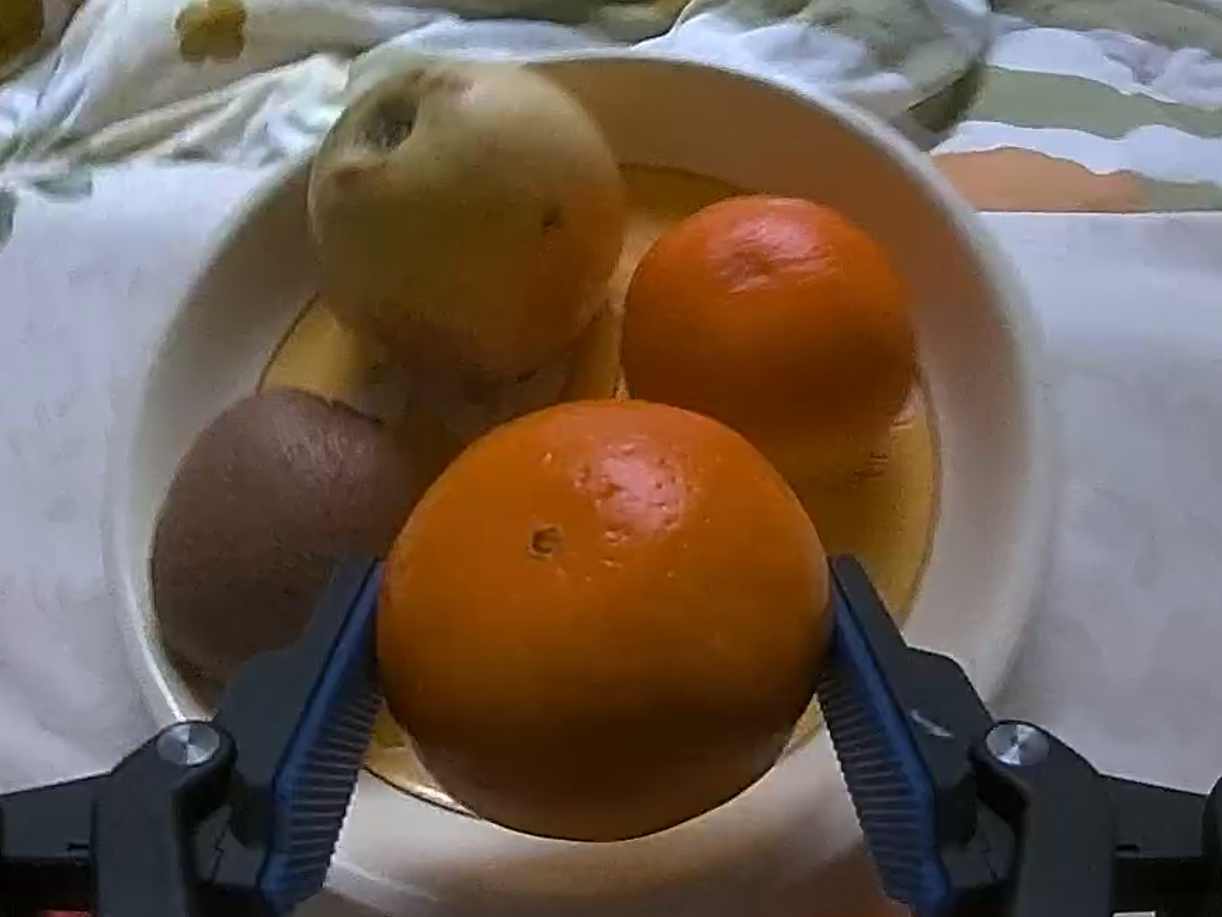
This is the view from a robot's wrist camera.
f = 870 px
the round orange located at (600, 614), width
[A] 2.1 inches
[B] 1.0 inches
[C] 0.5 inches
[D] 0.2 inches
A

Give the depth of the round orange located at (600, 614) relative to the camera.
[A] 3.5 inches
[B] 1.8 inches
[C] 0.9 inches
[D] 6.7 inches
A

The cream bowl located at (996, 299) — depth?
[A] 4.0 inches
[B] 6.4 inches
B

